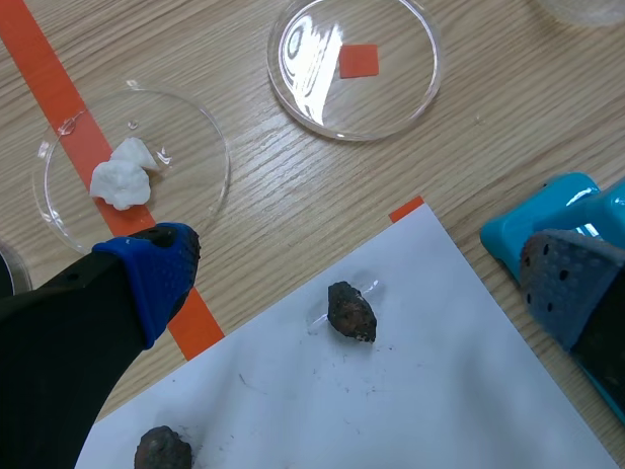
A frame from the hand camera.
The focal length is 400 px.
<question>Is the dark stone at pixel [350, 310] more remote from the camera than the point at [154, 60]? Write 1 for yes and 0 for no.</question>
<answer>0</answer>
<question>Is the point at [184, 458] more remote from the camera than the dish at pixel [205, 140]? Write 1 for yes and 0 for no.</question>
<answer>0</answer>
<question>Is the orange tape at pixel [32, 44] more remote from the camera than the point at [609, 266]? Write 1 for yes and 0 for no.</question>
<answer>1</answer>
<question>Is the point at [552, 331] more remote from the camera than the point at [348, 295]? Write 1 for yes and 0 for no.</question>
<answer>0</answer>
